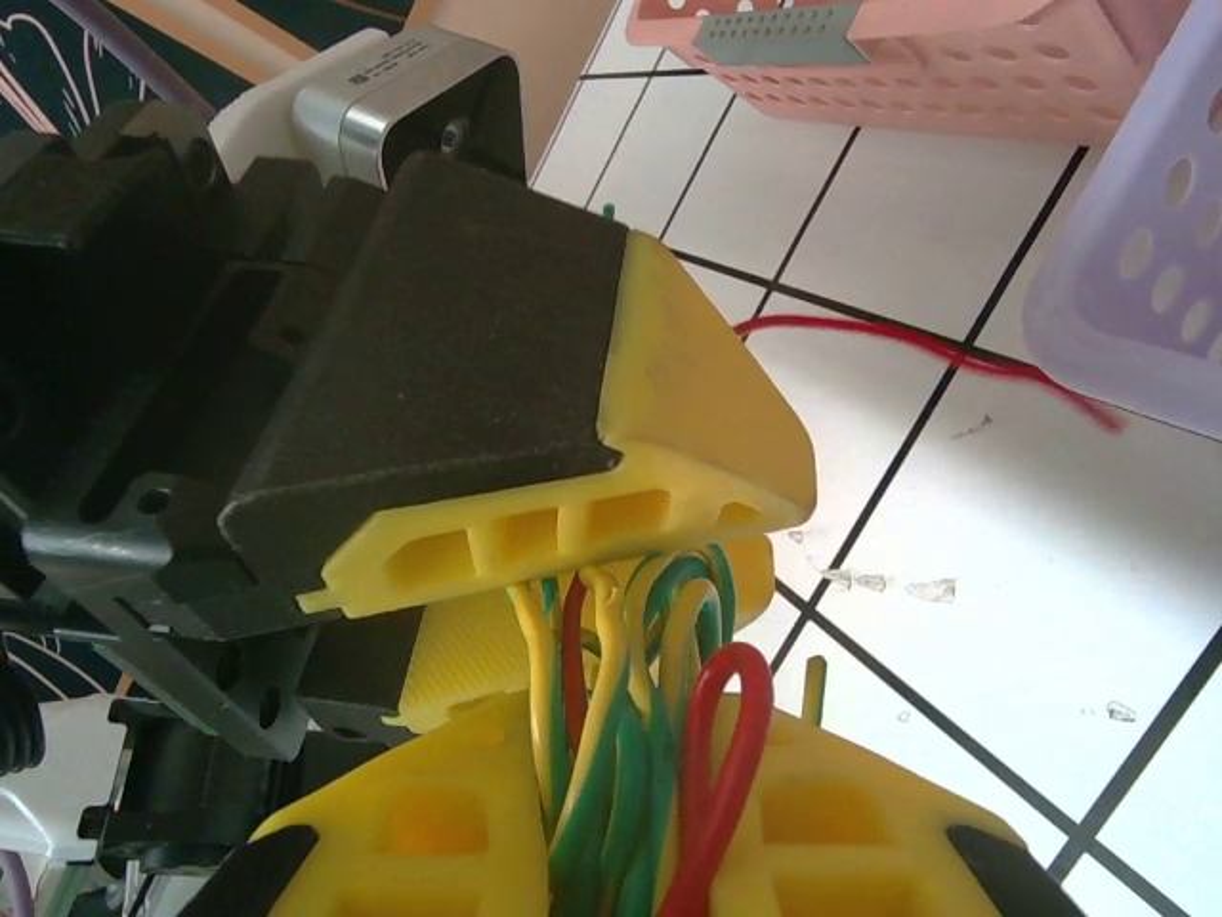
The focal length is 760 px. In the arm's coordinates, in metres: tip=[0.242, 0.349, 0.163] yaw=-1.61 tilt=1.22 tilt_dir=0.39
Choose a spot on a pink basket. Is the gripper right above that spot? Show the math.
Pink basket: pixel (999, 67)
Going straight down, the gripper lands at: (1110, 829)
Offset right in the image ≈ 0.055 m, ignoring height (the point only appears left of the landing spot because of the viewpoint)
Offset up in the image ≈ 0.180 m
Image right, in the arm's axes = (cos(yaw), sin(yaw)) = (cos(-1.61), sin(-1.61)) = (-0.039, -0.999)
Image up, in the arm's axes = (-sin(yaw), cos(yaw)) = (0.999, -0.039)
Move = offset right × image right + offset up × image up = 0.055 × (-0.039, -0.999) + 0.180 × (0.999, -0.039) = (0.178, -0.062) m
New position = tip + move = (0.242, 0.349) + (0.178, -0.062) = (0.420, 0.287) m
Length of the move = √(0.178² + (-0.062)²) = 0.188 m
Lined up (within 0.02 m)? 0.188 ≥ 0.02, so no
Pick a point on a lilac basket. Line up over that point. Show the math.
Lilac basket: pixel (1121, 316)
Going straight down, the gripper lands at: (1110, 829)
Offset right in the image ≈ 0.055 m
Offset up in the image ≈ 0.081 m
Image right, in the arm's axes = (cos(yaw), sin(yaw)) = (cos(-1.61), sin(-1.61)) = (-0.039, -0.999)
Image up, in the arm's axes = (-sin(yaw), cos(yaw)) = (0.999, -0.039)
Move = offset right × image right + offset up × image up = 0.055 × (-0.039, -0.999) + 0.081 × (0.999, -0.039) = (0.079, -0.058) m
New position = tip + move = (0.242, 0.349) + (0.079, -0.058) = (0.321, 0.291) m
Length of the move = √(0.079² + (-0.058)²) = 0.098 m
Lined up already (within 0.02 m)? 0.098 ≥ 0.02, so no
